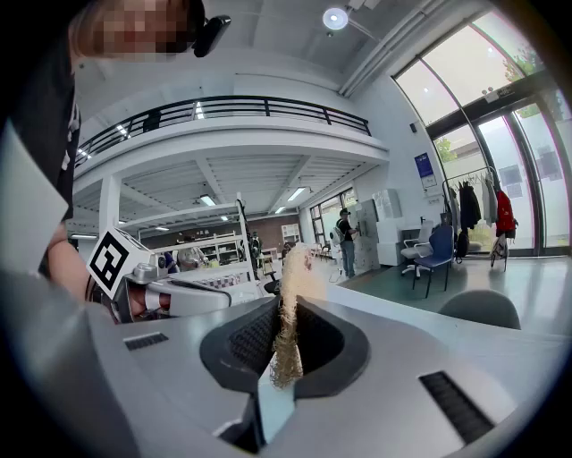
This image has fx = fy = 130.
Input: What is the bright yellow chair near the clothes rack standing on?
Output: The chair near the clothes rack is blue, not yellow, and it stands on the floor.
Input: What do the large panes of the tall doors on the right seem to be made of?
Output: They seem to be made of clear glass.
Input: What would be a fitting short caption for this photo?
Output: Gripper's view of a bright, high-ceilinged workspace
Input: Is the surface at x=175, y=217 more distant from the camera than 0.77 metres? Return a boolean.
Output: True
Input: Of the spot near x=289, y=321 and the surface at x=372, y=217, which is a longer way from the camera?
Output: The surface at x=372, y=217.
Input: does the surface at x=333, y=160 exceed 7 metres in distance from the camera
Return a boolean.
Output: False
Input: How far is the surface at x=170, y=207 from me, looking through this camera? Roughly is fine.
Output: 3.4 metres.
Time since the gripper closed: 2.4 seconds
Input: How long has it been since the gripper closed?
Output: It has been 2.4 seconds since the gripper closed.
